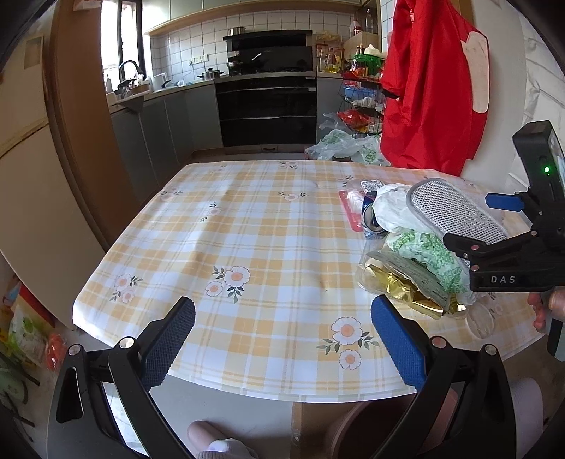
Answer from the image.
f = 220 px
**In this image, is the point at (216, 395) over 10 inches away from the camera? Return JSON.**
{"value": true}

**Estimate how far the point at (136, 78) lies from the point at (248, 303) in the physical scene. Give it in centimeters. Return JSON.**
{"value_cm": 246.0}

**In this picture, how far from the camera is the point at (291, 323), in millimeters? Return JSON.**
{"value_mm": 252}

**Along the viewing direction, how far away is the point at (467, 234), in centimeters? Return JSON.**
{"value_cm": 16.6}

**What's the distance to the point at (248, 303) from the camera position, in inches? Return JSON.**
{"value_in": 10.9}

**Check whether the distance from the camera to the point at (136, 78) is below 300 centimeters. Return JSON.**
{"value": true}

